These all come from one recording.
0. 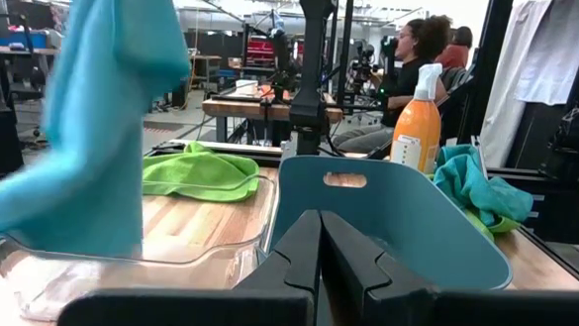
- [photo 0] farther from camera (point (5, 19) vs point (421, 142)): point (5, 19)
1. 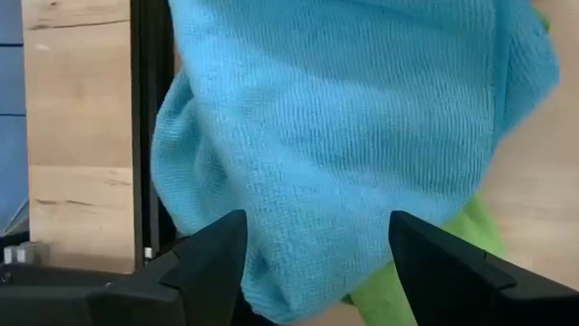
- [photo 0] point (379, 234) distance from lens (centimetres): 46.5
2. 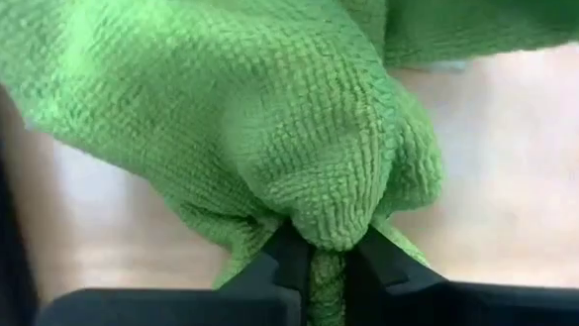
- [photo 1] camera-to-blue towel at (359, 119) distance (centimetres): 14.0
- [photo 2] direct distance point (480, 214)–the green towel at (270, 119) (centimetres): 8.4
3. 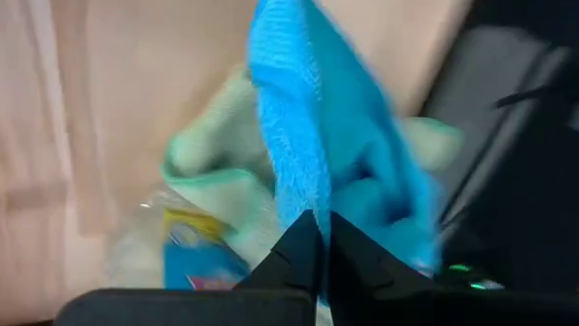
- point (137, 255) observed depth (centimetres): 16.1
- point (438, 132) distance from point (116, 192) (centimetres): 21.7
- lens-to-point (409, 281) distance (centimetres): 6.1
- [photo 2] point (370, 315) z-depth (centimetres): 6.9
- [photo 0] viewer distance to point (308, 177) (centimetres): 45.7
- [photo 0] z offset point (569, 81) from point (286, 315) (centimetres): 234.8
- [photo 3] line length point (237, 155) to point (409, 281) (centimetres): 14.6
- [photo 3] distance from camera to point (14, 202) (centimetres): 18.2
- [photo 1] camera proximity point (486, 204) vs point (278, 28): point (278, 28)
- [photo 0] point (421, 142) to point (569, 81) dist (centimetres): 267.8
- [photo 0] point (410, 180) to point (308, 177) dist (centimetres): 14.0
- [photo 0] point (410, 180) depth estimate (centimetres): 42.8
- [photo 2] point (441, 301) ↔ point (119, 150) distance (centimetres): 8.3
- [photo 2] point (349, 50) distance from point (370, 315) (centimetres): 6.1
